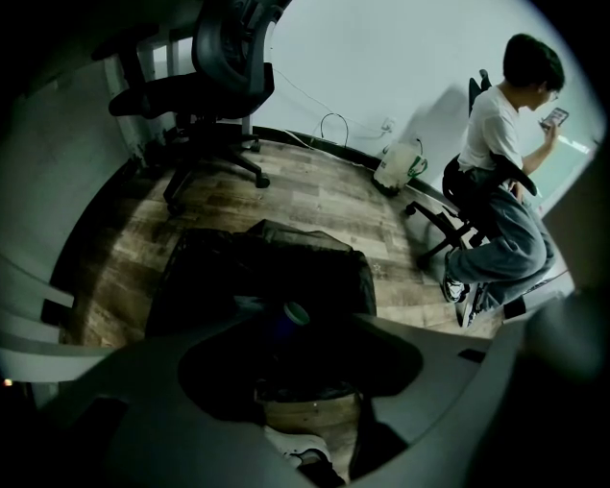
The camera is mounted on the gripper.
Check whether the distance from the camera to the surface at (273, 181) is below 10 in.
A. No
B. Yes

A. No

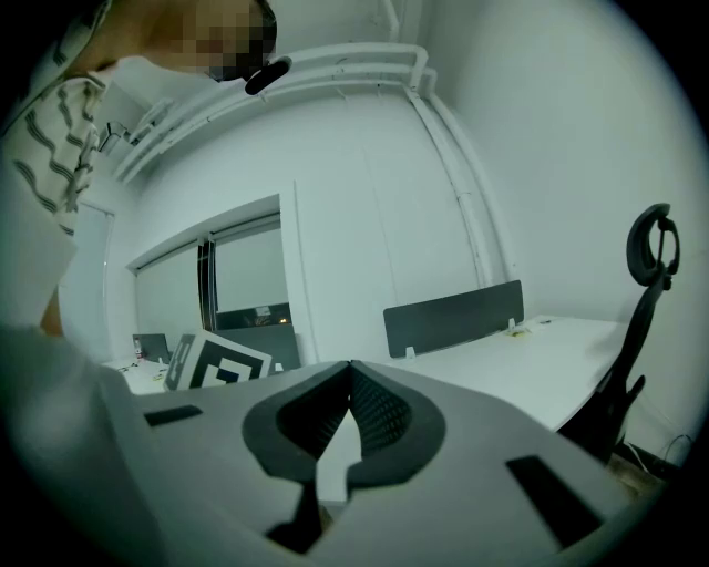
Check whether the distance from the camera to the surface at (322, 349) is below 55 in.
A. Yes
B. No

A. Yes

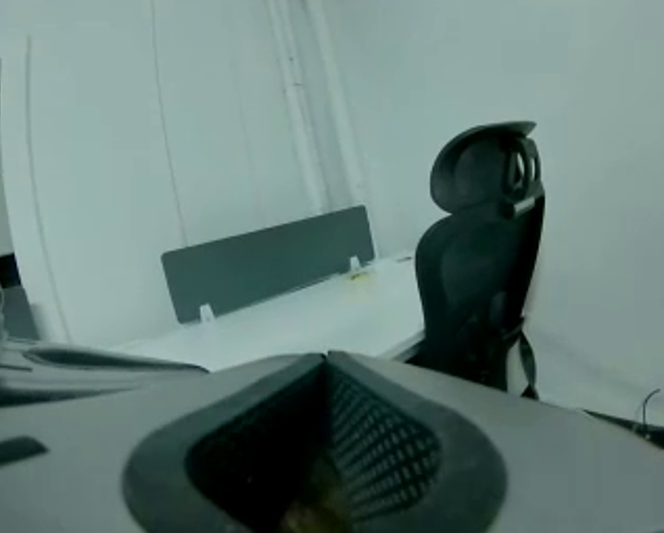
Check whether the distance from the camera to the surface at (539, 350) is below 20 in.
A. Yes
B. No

B. No

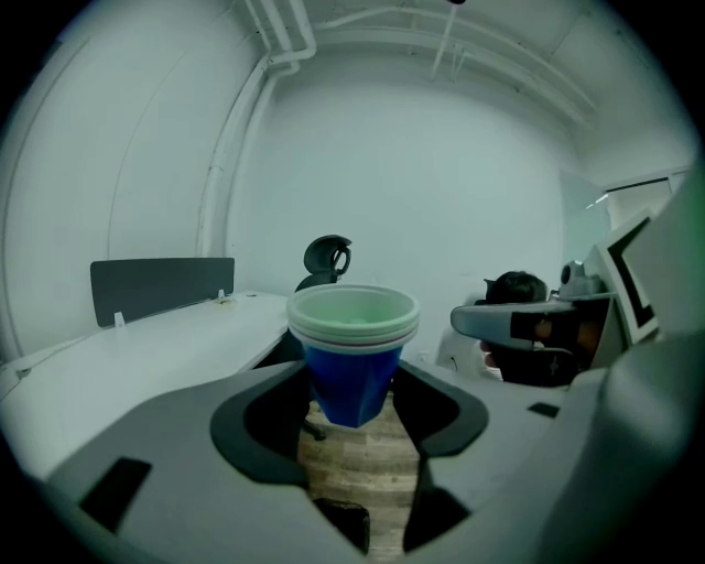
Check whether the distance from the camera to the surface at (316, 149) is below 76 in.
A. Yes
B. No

A. Yes

